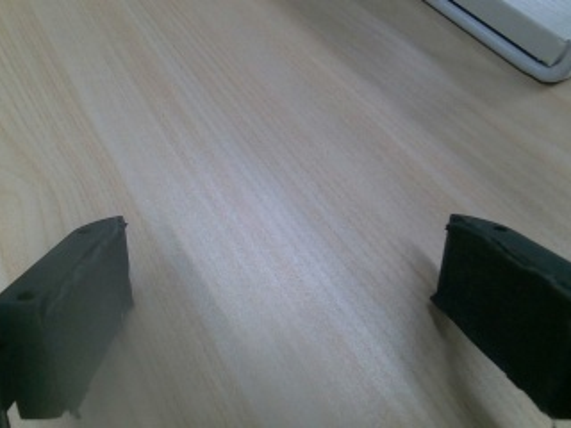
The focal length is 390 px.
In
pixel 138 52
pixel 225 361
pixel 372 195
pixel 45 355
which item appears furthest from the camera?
pixel 138 52

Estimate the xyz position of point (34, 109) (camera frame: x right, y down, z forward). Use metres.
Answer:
(-0.111, -0.046, 0.161)

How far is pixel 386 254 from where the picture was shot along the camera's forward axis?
0.481 ft

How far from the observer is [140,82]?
0.573 ft

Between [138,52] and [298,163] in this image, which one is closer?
[298,163]

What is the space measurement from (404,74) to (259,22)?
0.080 metres

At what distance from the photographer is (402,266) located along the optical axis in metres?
0.145

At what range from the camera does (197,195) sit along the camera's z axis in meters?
0.149

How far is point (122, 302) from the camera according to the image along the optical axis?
92 millimetres

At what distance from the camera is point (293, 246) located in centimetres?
14.3

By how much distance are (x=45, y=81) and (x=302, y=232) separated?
13.8 cm

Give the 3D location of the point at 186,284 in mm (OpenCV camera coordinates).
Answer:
(-34, 24, 131)

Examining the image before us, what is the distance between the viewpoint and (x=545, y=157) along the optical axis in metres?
0.180

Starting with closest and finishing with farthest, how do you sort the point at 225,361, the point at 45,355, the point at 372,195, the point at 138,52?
the point at 45,355 → the point at 225,361 → the point at 372,195 → the point at 138,52

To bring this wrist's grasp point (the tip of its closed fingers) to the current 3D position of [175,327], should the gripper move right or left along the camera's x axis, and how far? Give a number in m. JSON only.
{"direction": "left", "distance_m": 0.034}

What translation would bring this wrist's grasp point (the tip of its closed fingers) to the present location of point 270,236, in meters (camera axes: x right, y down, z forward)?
(-0.004, 0.002, 0.031)

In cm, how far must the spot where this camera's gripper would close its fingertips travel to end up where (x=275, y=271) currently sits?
2.9

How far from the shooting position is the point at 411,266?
0.145 m

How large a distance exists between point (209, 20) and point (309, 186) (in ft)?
0.374

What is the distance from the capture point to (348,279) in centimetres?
14.0

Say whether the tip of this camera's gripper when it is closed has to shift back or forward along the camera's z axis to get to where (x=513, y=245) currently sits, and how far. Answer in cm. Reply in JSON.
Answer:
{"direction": "back", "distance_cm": 2.6}

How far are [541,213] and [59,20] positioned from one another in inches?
9.57

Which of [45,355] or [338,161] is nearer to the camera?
[45,355]

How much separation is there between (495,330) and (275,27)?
178mm

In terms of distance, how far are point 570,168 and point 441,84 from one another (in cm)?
6.6

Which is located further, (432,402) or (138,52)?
(138,52)

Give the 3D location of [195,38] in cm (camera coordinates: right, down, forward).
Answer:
(-4.6, -9.0, 19.4)
